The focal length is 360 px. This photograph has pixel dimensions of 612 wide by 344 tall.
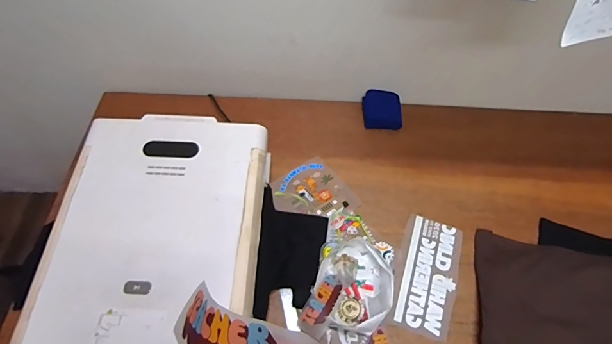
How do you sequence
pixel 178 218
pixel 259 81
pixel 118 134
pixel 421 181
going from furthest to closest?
1. pixel 259 81
2. pixel 421 181
3. pixel 118 134
4. pixel 178 218

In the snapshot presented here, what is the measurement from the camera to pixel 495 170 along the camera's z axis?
1.03 m

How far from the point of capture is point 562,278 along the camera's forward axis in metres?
0.83

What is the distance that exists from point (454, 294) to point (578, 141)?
66.5cm

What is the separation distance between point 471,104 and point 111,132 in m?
1.00

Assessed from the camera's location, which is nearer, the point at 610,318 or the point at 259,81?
the point at 610,318

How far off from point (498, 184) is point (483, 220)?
0.14 metres

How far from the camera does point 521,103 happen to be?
1.12 m

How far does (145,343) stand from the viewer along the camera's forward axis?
0.60 meters

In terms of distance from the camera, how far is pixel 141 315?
62.4 centimetres

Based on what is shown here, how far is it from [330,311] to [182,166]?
17.43 inches

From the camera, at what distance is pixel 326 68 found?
1059 millimetres

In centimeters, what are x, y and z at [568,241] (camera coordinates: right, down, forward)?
(64.0, 16.9, 89.7)

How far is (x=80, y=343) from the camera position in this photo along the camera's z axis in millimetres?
594

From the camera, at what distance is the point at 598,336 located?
0.76 meters

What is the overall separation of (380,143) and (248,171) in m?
0.44

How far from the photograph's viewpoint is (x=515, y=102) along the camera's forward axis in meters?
1.11

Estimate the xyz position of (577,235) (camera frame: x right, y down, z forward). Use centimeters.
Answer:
(66.4, 15.6, 90.2)

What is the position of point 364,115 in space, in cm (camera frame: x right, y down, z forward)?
(17.2, -16.6, 108.4)

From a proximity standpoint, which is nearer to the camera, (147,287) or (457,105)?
(147,287)

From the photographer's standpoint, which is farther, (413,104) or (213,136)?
(413,104)

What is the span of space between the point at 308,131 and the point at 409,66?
0.34 m

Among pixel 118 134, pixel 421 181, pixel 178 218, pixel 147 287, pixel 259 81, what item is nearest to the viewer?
pixel 147 287
